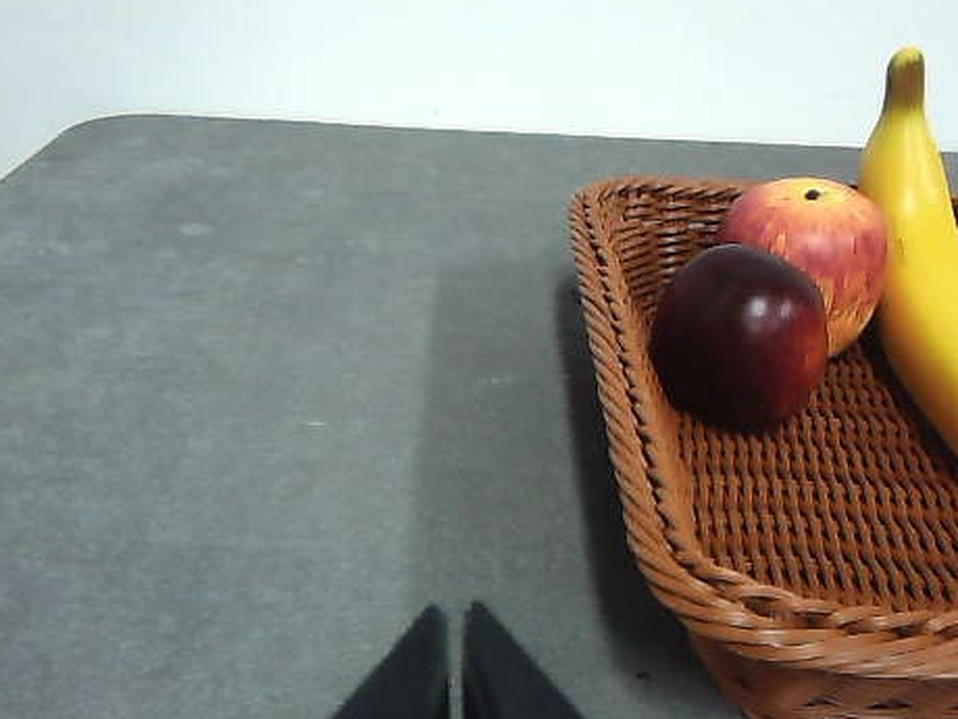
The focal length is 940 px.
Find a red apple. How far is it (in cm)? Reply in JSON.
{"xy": [811, 240], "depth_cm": 36.3}
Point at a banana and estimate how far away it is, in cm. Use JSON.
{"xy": [952, 311], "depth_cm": 36.0}
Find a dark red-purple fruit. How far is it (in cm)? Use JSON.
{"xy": [738, 336], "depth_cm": 32.8}
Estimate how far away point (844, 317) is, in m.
0.375
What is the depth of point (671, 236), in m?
0.438
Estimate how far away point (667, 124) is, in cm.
69.1
